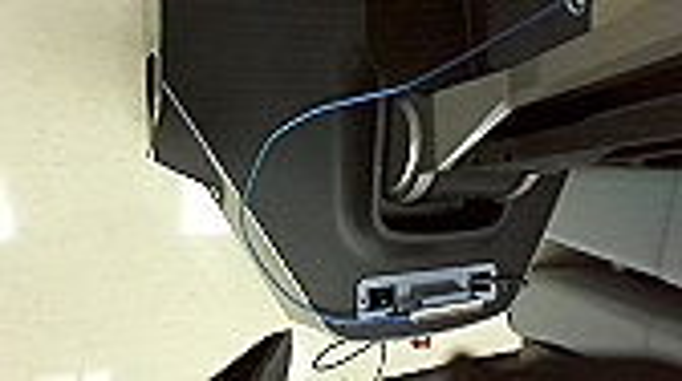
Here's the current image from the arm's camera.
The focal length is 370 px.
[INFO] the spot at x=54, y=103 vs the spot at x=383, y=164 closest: spot at x=383, y=164
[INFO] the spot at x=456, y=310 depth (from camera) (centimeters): 48.1
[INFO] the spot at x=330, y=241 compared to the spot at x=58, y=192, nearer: spot at x=330, y=241
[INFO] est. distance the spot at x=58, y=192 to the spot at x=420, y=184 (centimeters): 61.3
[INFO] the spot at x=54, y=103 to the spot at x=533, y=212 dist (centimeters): 78.8
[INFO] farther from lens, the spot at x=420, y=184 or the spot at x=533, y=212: spot at x=533, y=212
